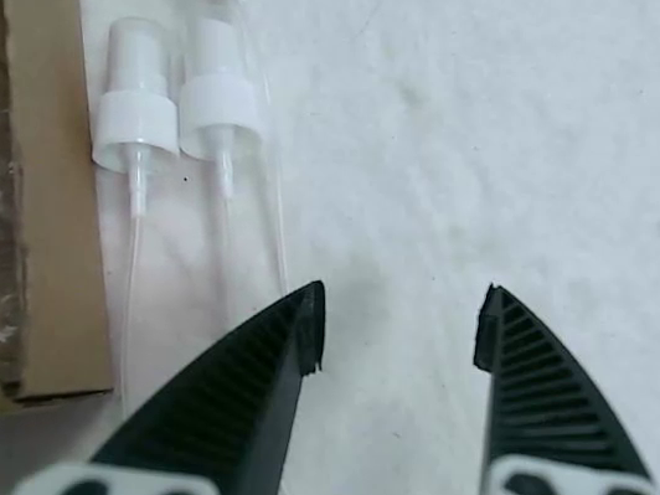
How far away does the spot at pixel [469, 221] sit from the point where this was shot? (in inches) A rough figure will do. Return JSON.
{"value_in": 7}
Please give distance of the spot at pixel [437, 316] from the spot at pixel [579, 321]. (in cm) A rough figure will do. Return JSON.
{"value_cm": 4}
